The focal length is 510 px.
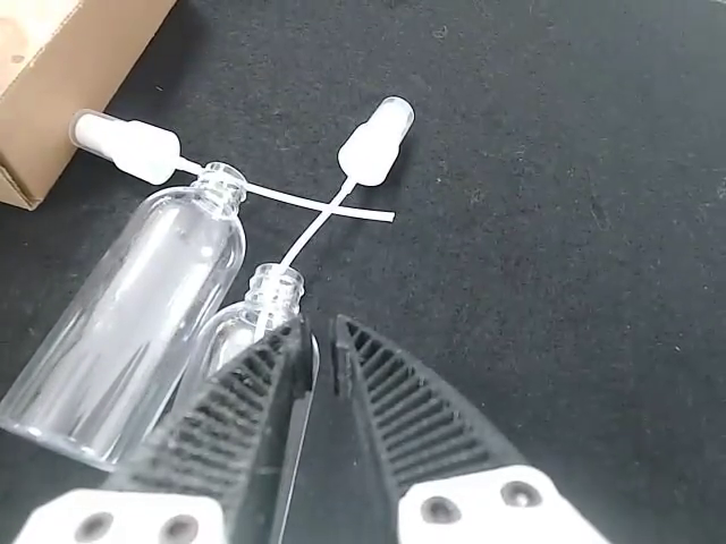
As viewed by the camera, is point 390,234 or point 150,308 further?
point 390,234

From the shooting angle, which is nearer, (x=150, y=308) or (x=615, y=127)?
(x=150, y=308)

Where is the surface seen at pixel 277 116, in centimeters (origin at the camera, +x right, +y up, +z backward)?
(-3.8, 7.3, -24.9)

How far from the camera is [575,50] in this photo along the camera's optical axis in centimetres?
29.0

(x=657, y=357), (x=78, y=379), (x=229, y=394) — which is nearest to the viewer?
(x=229, y=394)

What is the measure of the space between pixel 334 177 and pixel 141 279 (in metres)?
0.099

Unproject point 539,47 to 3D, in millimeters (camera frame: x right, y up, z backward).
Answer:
(103, 123, -289)

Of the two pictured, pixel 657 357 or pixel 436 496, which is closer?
pixel 436 496

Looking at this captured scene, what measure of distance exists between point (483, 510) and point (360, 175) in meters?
0.167

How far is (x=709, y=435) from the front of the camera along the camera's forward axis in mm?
191

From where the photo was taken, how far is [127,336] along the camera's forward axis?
16.6 centimetres

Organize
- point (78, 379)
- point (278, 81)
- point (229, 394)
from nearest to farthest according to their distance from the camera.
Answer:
point (229, 394), point (78, 379), point (278, 81)

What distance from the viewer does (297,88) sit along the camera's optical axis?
259 millimetres

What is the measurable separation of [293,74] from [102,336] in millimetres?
164

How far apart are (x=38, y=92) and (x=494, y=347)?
20.1 cm

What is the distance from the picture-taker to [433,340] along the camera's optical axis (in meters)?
0.200

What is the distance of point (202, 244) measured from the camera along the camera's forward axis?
0.181m

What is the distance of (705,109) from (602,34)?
7.1 centimetres

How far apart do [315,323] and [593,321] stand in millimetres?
113

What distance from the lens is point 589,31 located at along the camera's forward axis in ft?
0.981

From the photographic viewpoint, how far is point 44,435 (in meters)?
0.151

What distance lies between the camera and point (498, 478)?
81mm

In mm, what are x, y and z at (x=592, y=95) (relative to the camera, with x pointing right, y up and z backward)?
(126, 90, -274)
